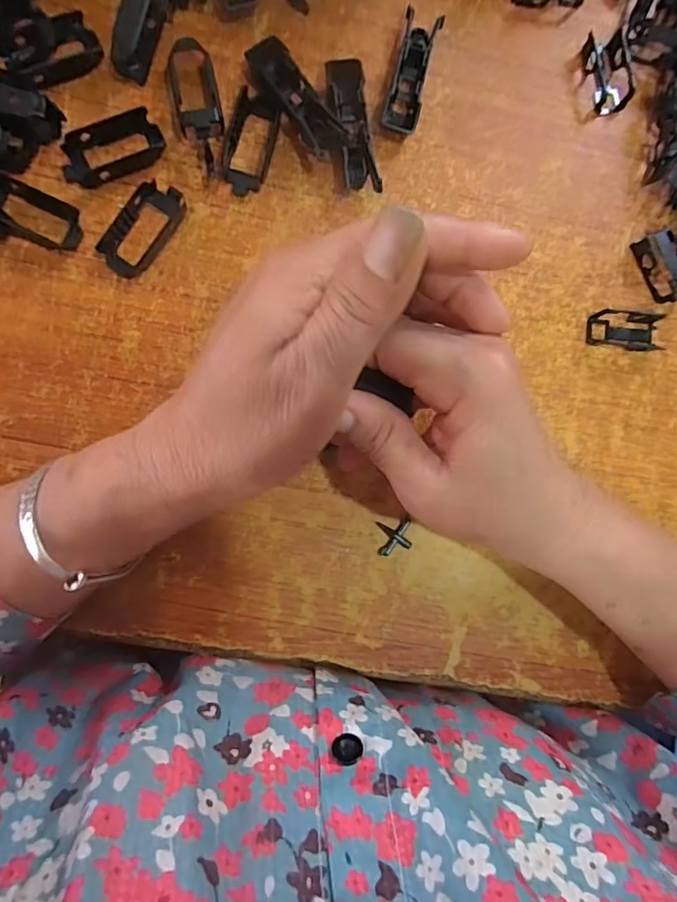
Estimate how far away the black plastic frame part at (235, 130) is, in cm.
26.7
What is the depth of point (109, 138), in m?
0.254
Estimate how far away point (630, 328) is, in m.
0.284
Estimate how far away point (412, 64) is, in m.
0.271
